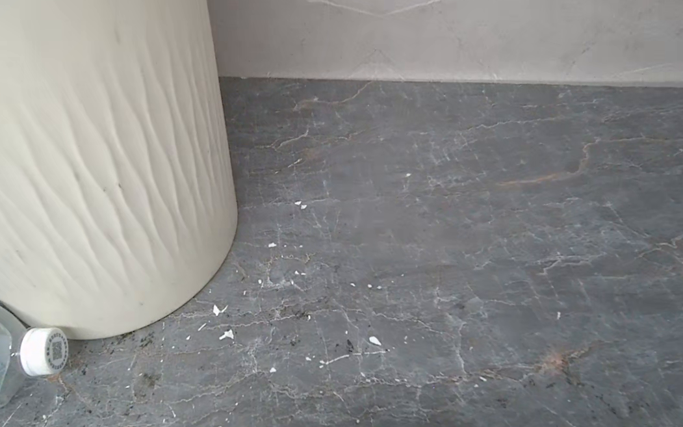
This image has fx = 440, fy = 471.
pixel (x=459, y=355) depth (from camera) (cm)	31.2
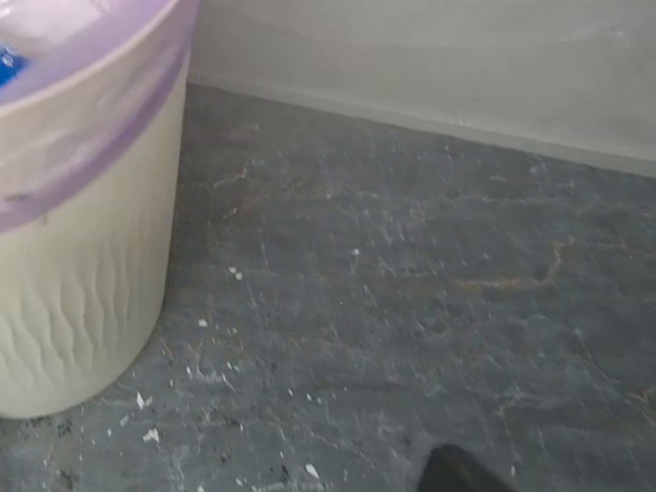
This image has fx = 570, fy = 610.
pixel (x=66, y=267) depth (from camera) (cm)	26.1
